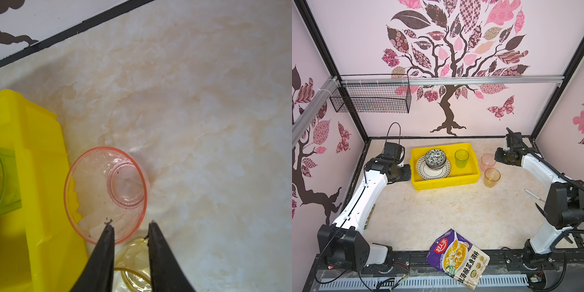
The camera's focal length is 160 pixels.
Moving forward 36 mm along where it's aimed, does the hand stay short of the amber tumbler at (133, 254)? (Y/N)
Y

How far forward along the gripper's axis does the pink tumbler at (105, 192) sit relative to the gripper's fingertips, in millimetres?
125 mm

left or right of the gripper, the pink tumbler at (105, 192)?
left

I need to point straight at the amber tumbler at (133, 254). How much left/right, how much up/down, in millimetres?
7 mm to the right, then 142 mm down

